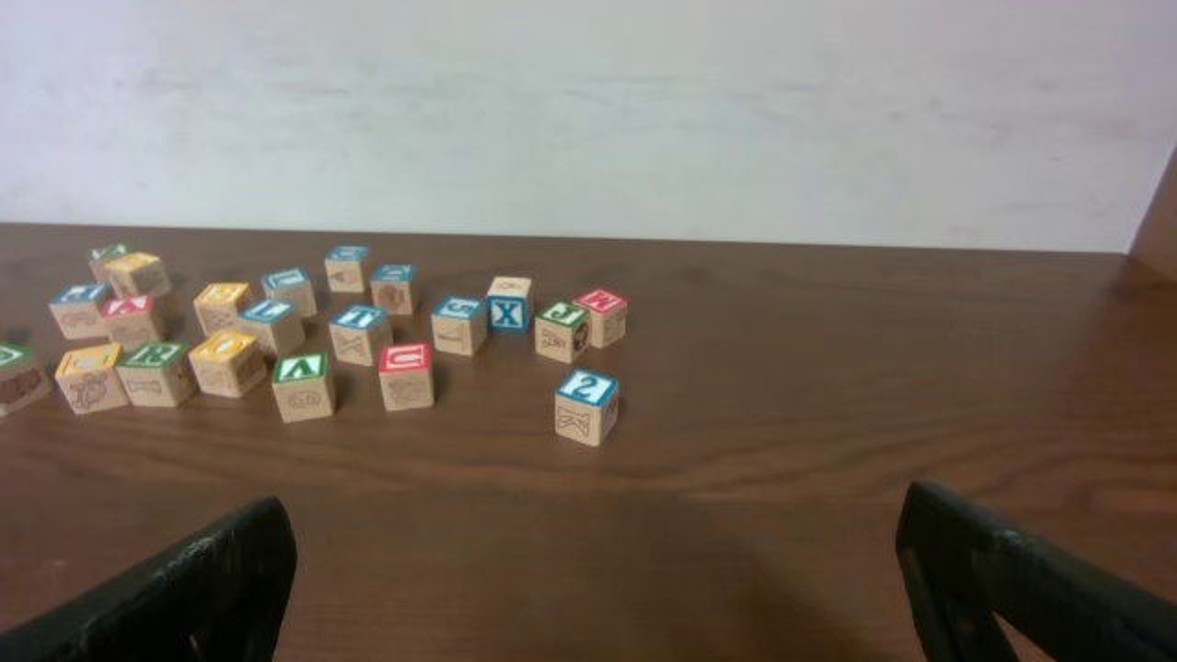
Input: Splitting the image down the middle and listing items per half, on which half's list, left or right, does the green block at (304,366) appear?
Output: Left
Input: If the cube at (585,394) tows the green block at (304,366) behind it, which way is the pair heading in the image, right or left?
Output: Right
